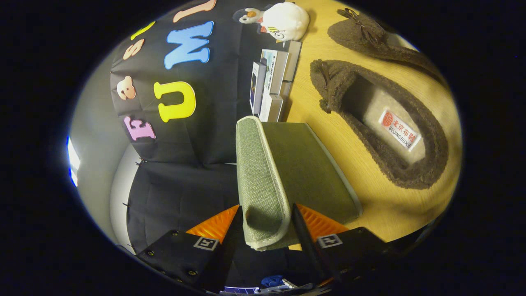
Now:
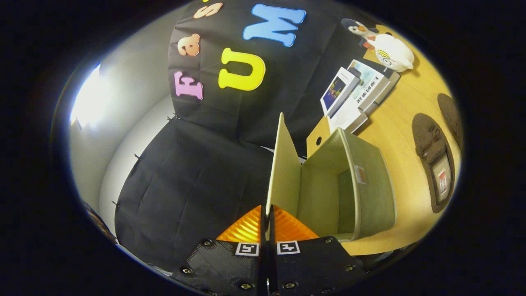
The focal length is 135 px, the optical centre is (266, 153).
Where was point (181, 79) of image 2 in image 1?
[131, 123]
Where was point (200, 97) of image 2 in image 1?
[153, 136]
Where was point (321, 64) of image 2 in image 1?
[239, 68]
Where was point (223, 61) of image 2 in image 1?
[157, 96]
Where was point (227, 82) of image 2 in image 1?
[168, 114]
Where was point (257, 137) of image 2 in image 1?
[216, 156]
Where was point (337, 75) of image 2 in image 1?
[253, 71]
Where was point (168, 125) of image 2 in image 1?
[139, 170]
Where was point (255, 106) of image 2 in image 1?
[201, 128]
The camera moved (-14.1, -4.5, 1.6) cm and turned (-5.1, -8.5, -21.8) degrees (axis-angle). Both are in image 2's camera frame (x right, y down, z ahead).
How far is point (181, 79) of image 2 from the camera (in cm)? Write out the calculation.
Match in image 1: (131, 123)
Lens distortion: too large to triangulate
Estimated depth ≈ 76.3 cm
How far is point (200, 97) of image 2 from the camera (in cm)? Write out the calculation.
Match in image 1: (153, 136)
Lens distortion: too large to triangulate
Estimated depth ≈ 90.2 cm
